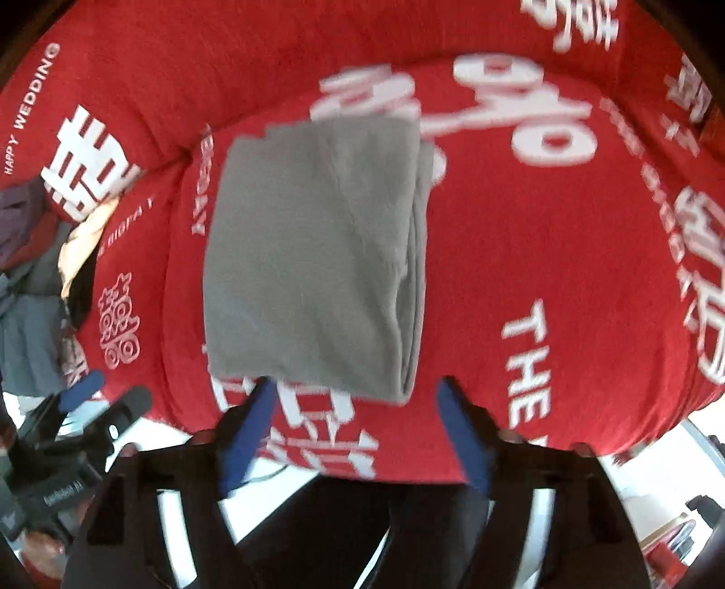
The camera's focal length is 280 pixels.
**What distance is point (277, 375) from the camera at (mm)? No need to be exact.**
238

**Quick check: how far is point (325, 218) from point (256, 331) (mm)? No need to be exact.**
112

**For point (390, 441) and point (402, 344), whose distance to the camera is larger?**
point (390, 441)

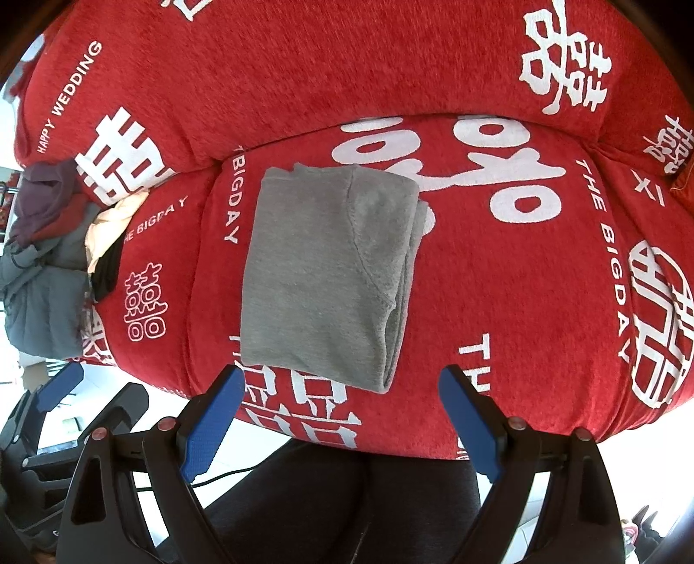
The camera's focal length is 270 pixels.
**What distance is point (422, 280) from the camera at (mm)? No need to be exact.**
318

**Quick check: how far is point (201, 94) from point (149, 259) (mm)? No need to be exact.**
394

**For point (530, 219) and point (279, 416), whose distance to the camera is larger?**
point (279, 416)

